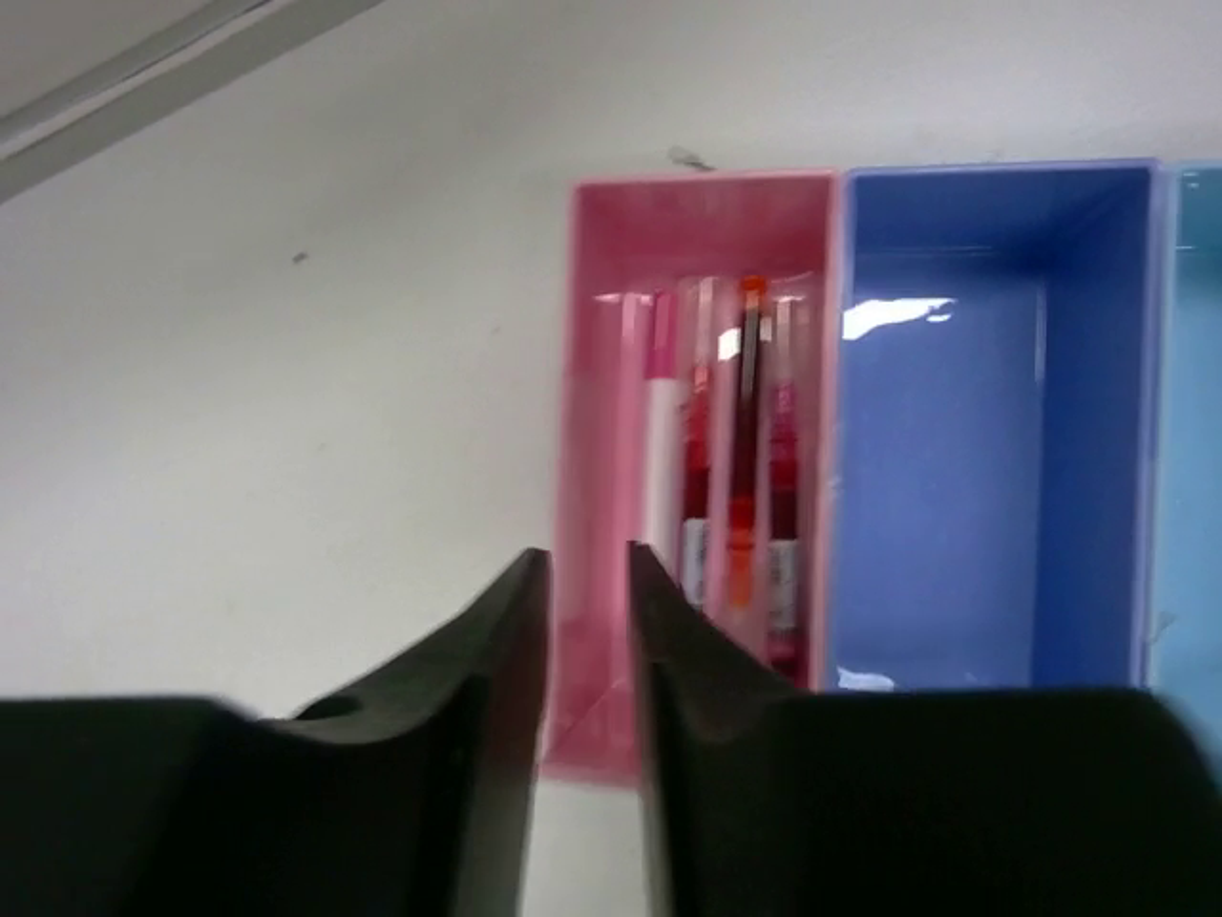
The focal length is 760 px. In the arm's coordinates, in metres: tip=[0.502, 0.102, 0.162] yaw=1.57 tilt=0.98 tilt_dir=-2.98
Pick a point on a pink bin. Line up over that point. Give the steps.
Pink bin: pixel (728, 224)
Where the gripper would land: (684, 546)
Offset right in the picture ≈ 0.023 m
Offset up in the picture ≈ 0.096 m
Picture right, in the arm's axes = (cos(yaw), sin(yaw)) = (cos(1.57), sin(1.57)) = (0.001, 1.000)
Picture up, in the arm's axes = (-sin(yaw), cos(yaw)) = (-1.000, 0.001)
Move = offset right · picture right + offset up · picture up = 0.023 · (0.001, 1.000) + 0.096 · (-1.000, 0.001) = (-0.096, 0.023) m
New position = tip + move = (0.502, 0.102) + (-0.096, 0.023) = (0.406, 0.125) m
Length of the move = √((-0.096)² + 0.023²) = 0.099 m
Already lined up (within 0.02 m)? 0.099 ≥ 0.02, so no
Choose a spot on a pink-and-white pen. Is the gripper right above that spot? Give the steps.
Pink-and-white pen: pixel (663, 390)
Where the gripper would land: (684, 546)
Offset right in the picture ≈ -0.004 m
Offset up in the picture ≈ 0.054 m
Picture right, in the arm's axes = (cos(yaw), sin(yaw)) = (cos(1.57), sin(1.57)) = (0.001, 1.000)
Picture up, in the arm's axes = (-sin(yaw), cos(yaw)) = (-1.000, 0.001)
Move = offset right · picture right + offset up · picture up = -0.004 · (0.001, 1.000) + 0.054 · (-1.000, 0.001) = (-0.054, -0.004) m
New position = tip + move = (0.502, 0.102) + (-0.054, -0.004) = (0.448, 0.098) m
Length of the move = √((-0.054)² + (-0.004)²) = 0.054 m
Lined up (within 0.02 m)? 0.054 ≥ 0.02, so no
